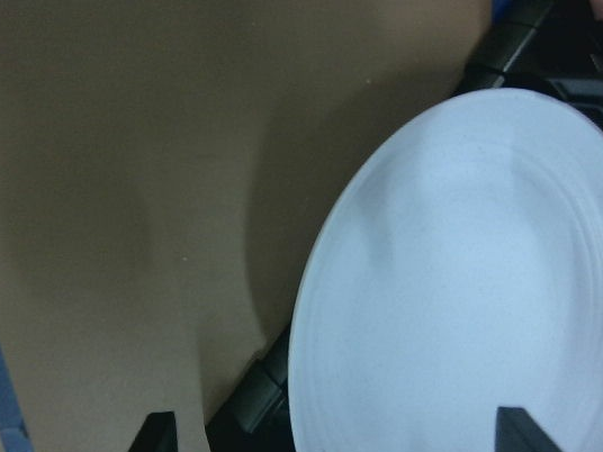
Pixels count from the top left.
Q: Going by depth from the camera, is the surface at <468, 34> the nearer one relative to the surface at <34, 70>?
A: no
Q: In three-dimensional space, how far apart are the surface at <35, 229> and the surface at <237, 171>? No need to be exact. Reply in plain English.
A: Straight-line distance, the surface at <35, 229> to the surface at <237, 171>: 8 centimeters.
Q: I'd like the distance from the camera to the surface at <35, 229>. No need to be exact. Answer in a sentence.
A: The distance between the lens and the surface at <35, 229> is 19 centimeters.
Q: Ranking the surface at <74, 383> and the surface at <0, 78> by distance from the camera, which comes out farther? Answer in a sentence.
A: In this photo, of the surface at <74, 383> and the surface at <0, 78>, the more distant one is the surface at <74, 383>.
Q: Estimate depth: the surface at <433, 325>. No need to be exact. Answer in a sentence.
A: The distance between the lens and the surface at <433, 325> is 23 centimeters.
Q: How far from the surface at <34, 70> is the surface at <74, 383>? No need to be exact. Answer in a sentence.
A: The segment joining the surface at <74, 383> and the surface at <34, 70> has a length of 12 centimeters.
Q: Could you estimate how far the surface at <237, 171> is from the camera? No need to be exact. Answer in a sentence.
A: The camera is separated from the surface at <237, 171> by 21 centimeters.
